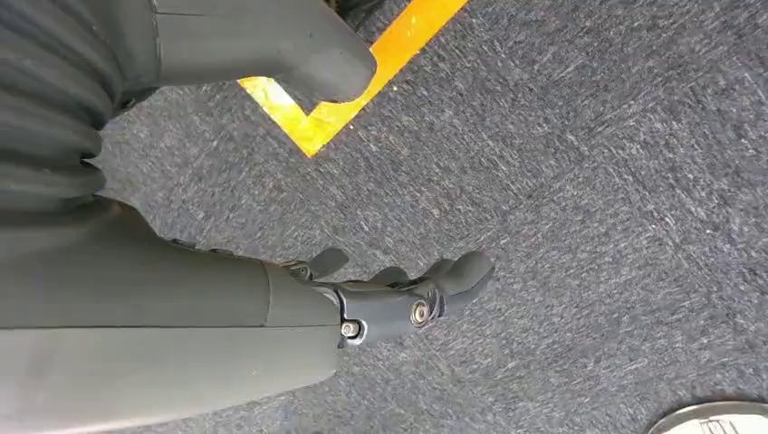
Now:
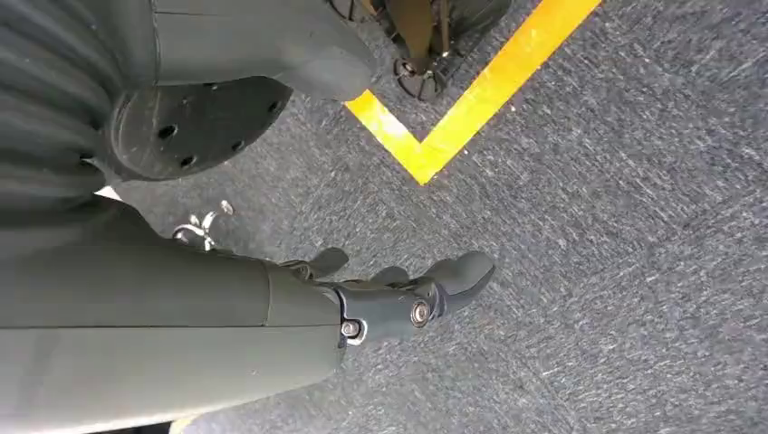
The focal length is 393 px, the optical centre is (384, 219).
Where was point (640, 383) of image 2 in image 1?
[497, 331]
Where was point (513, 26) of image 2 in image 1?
[396, 10]
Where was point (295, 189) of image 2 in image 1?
[171, 158]
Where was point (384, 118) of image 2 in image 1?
[270, 88]
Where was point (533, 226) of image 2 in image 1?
[412, 197]
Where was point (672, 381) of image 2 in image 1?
[517, 323]
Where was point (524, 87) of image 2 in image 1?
[405, 68]
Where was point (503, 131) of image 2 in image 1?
[385, 109]
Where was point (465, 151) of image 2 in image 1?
[350, 126]
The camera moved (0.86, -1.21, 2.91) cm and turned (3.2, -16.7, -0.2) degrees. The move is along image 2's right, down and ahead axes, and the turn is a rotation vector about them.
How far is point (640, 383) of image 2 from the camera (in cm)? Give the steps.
In image 1: (497, 331)
Lens distortion: small
With the camera's turn undone = (497, 331) rotated by (-3.2, 16.7, 0.2) degrees = (640, 374)
Parallax in y = 374 - 383 = -9 px, too small to triangulate
Depth by eye ≈ 63.2 cm
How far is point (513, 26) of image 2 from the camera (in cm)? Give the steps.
In image 1: (396, 10)
Lens distortion: small
With the camera's turn undone = (396, 10) rotated by (-3.2, 16.7, 0.2) degrees = (514, 28)
Parallax in y = 28 - 26 = 2 px, too small to triangulate
Depth by eye ≈ 53.3 cm
